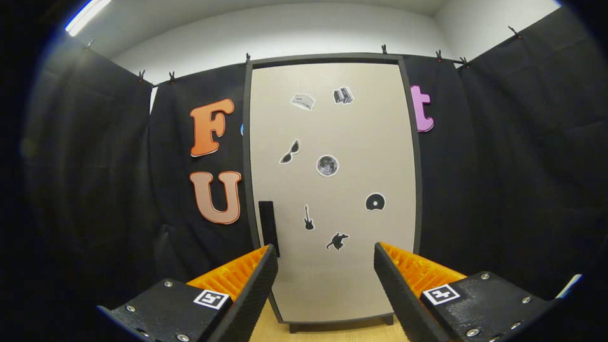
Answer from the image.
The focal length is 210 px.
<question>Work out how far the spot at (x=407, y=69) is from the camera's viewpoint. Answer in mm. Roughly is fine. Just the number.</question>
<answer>948</answer>
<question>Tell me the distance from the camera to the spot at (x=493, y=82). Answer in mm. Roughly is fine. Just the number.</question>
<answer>611</answer>
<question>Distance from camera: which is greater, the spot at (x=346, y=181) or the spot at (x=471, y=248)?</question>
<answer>spot at (x=471, y=248)</answer>
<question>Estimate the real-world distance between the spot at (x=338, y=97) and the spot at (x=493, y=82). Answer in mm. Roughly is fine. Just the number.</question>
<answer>966</answer>
